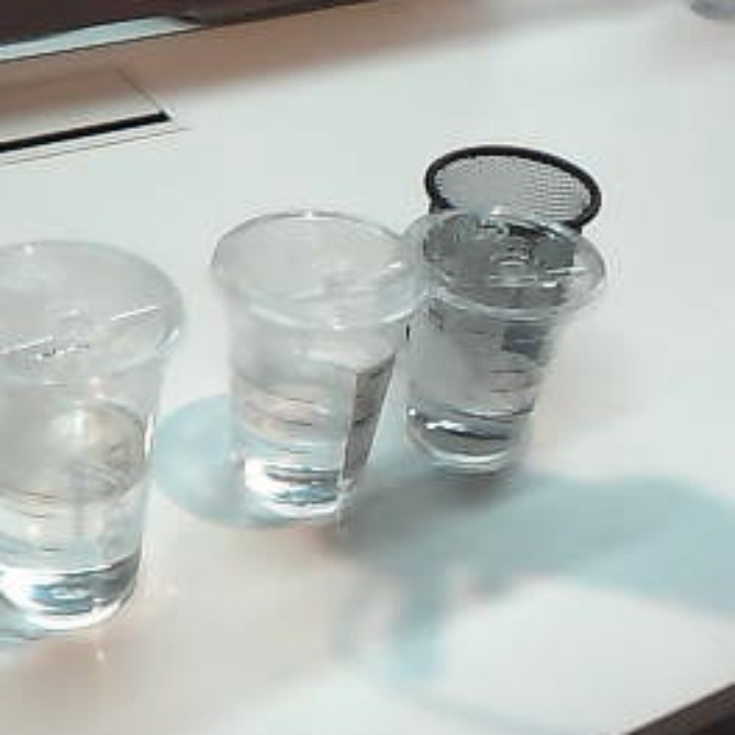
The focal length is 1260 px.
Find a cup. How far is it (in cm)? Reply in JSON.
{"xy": [57, 329], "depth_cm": 46.8}
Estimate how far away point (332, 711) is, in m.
0.518
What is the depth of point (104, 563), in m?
0.526
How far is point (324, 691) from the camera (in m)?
0.525
